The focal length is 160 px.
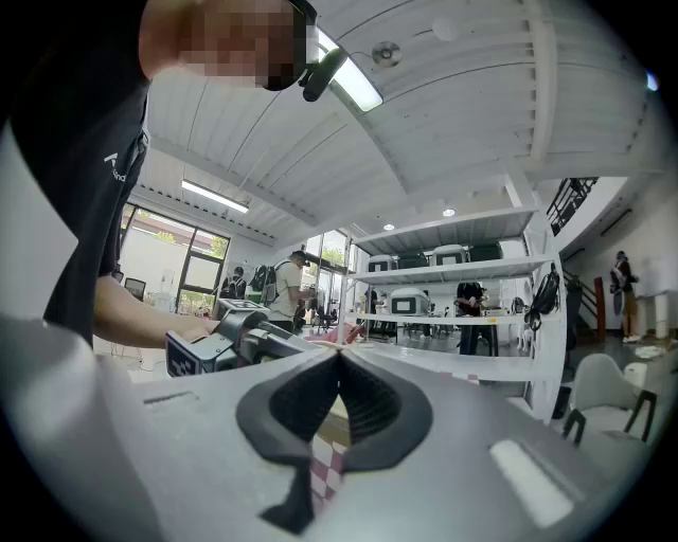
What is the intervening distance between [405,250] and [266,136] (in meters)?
2.508

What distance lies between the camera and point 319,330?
5933mm

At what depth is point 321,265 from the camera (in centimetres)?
641.3

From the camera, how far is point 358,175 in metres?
2.302

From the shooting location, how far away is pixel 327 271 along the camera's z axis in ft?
21.926

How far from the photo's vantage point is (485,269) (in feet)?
3.865

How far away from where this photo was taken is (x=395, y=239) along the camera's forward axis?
1.922 metres

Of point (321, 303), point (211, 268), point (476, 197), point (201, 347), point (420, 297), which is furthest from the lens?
point (321, 303)

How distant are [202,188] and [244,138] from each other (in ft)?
4.485

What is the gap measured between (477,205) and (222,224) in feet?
22.539

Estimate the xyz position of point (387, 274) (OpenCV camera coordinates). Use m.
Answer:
(0.494, 0.061, 1.646)

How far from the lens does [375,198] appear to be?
268.2cm

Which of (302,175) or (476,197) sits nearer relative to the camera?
(302,175)

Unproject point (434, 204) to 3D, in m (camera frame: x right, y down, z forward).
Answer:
(2.472, -1.681, 3.671)

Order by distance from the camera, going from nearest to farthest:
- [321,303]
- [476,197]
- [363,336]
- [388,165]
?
[388,165]
[363,336]
[476,197]
[321,303]

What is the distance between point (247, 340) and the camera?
0.188m

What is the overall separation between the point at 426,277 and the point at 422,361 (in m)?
0.922

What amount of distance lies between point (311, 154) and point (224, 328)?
2.496 meters

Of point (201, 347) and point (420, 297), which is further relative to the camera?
point (420, 297)

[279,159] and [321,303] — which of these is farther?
[321,303]

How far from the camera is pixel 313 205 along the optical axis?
10.576 feet

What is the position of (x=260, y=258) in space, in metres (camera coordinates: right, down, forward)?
(-2.532, -0.320, 4.731)

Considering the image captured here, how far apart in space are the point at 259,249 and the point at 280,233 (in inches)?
34.13
